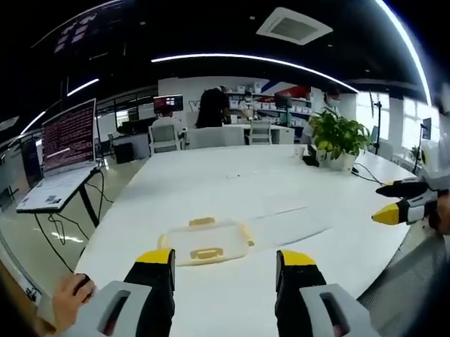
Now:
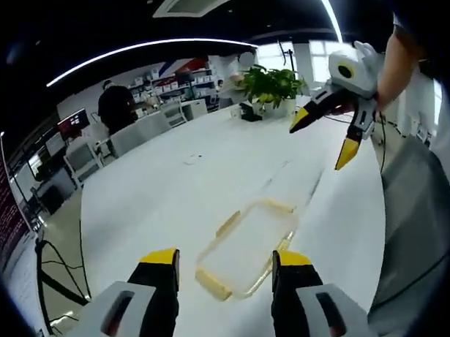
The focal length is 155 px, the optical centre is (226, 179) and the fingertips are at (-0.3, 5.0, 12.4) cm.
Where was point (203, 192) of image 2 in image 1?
[216, 199]
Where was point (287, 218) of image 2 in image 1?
[244, 246]
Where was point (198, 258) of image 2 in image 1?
[170, 230]
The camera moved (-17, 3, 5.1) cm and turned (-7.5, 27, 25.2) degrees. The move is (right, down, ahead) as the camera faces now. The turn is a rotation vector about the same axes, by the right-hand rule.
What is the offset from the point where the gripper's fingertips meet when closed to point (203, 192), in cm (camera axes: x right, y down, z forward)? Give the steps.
Same point in image 1: (216, 199)
Lens distortion: small
With the camera's turn undone = (216, 199) rotated by (7.5, -27, -25.2) degrees = (144, 200)
Disparity in x = 144 − 203 = -59 px
Pixels from centre = 144 − 226 = -82 px
Depth = (focal length × move right − pixels from centre × move ahead) / disparity = (155 × (-17) − (-82) × 5.1) / (-59) = (-2635 − (-418.2)) / (-59) = -2216.8 / (-59) = 37.6 cm
Right of the camera = (x − centre x) × depth / focal length = (203 − 226) × 37.6 / 155 = -5.6 cm
Down from the camera = (y − centre y) × depth / focal length = (192 − 179) × 37.6 / 155 = 3.2 cm
From the fingertips = (right, down, depth) − fingertips = (-5.6, 3.2, 37.6) − (-0.3, 5.0, 12.4) = (-5.3, -1.8, 25.2) cm
Would the fingertips close on that exact spot? no
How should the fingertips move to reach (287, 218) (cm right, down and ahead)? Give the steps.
Same point in image 1: (244, 246)
Lens distortion: small
With the camera's turn undone = (244, 246) rotated by (7.5, -27, -25.2) degrees = (194, 227)
Disparity in x = 194 − 287 = -93 px
Pixels from centre = 194 − 226 = -32 px
Depth = (focal length × move right − pixels from centre × move ahead) / disparity = (155 × (-17) − (-32) × 5.1) / (-93) = (-2635 − (-163.2)) / (-93) = -2471.8 / (-93) = 26.6 cm
Right of the camera ≈ 11.5 cm
Down from the camera ≈ 7.2 cm
From the fingertips = (right, down, depth) − fingertips = (11.5, 7.2, 26.6) − (-0.3, 5.0, 12.4) = (11.8, 2.2, 14.2) cm
Would the fingertips close on that exact spot? no
